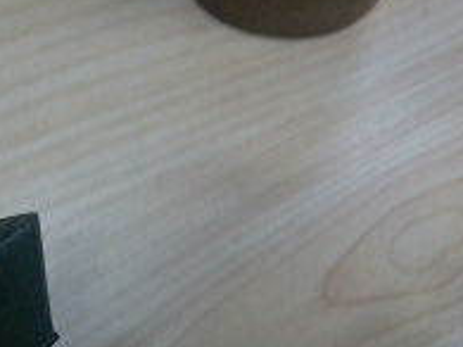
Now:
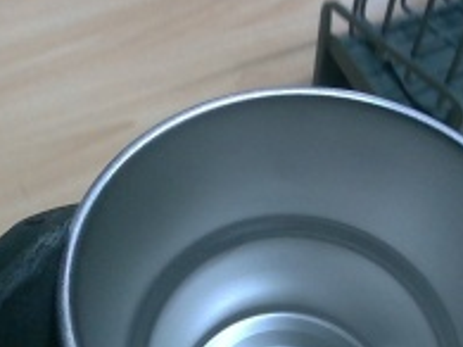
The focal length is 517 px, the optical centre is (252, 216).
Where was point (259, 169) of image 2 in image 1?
out of view
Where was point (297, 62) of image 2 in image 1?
out of view
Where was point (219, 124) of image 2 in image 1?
out of view
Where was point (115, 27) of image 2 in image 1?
out of view
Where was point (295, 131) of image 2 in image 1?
out of view
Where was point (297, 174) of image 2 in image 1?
out of view
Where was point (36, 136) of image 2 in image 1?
out of view
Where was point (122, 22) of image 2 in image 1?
out of view
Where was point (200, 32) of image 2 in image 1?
out of view
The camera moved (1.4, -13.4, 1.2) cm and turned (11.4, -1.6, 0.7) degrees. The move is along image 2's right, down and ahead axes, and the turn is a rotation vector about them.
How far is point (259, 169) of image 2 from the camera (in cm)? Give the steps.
Same point in image 1: out of view, so can't triangulate
Depth by eye ≈ 9.8 cm
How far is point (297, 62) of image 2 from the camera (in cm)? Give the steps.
Same point in image 1: out of view, so can't triangulate
Depth by eye ≈ 30.6 cm
